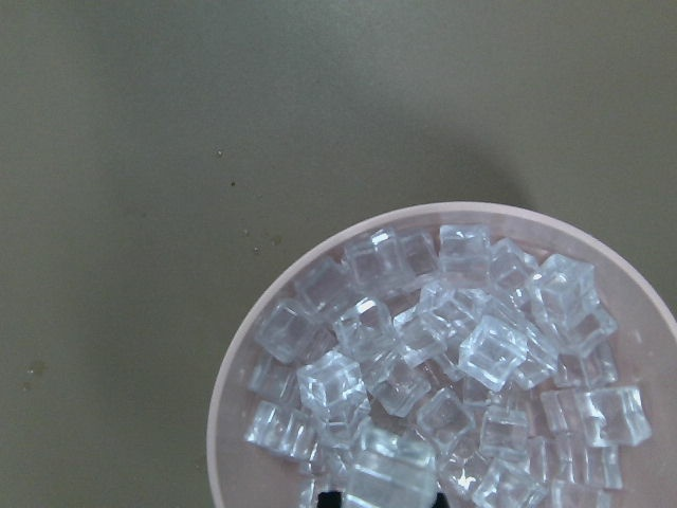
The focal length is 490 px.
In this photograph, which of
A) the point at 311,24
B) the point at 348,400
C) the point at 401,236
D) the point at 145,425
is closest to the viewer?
the point at 401,236

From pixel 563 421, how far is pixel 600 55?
0.198 metres

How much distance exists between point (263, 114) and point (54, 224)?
0.137 meters

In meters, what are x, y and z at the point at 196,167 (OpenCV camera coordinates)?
(-0.082, -0.048, 0.278)

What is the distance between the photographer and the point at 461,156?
0.278 m

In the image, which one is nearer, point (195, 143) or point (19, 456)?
point (195, 143)

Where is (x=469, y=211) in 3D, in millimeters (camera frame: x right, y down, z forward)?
(50, -16, 188)

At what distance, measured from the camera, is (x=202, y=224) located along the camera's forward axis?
0.282m

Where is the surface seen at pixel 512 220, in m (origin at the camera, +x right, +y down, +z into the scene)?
(0.068, -0.013, 0.193)

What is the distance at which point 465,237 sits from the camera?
0.213 meters

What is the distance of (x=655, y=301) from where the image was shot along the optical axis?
189mm

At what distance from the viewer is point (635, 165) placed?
0.278 meters

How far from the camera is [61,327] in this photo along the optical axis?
289 mm

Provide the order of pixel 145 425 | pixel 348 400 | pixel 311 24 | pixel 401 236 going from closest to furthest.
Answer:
pixel 401 236
pixel 348 400
pixel 311 24
pixel 145 425

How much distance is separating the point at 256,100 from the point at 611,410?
0.239 m

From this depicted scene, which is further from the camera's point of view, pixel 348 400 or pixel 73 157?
pixel 73 157

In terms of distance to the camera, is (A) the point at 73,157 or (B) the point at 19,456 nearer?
(A) the point at 73,157

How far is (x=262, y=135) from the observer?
27.6 centimetres

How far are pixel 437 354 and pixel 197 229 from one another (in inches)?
5.93

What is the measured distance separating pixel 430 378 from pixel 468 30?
190 millimetres

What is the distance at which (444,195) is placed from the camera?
28.0 centimetres

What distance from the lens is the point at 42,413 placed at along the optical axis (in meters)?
0.295

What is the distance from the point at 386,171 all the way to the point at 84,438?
0.797 ft
